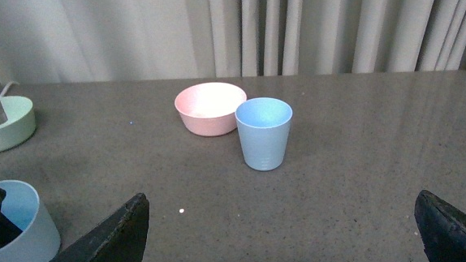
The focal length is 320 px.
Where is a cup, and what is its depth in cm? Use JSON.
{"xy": [264, 118], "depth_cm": 46.8}
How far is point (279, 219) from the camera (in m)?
0.384
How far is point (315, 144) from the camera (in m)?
0.504
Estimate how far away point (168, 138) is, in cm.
52.4
